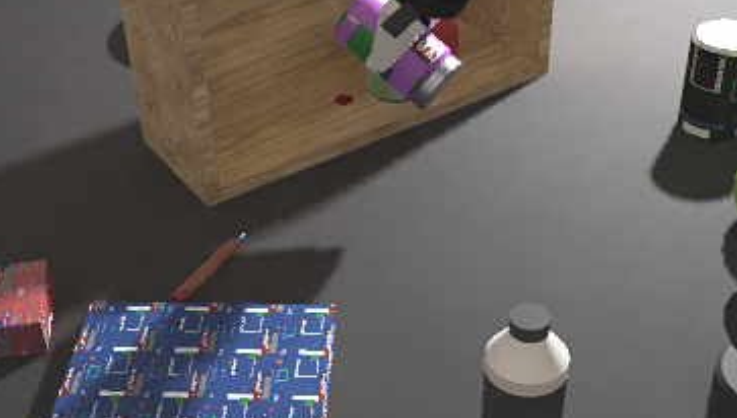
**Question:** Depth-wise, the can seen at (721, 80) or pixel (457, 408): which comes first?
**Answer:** Pixel (457, 408)

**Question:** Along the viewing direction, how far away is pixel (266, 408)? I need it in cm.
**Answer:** Around 91.5 centimeters

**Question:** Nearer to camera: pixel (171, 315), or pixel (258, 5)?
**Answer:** Pixel (171, 315)

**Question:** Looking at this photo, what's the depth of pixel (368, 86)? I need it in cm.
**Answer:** Around 134.7 centimeters

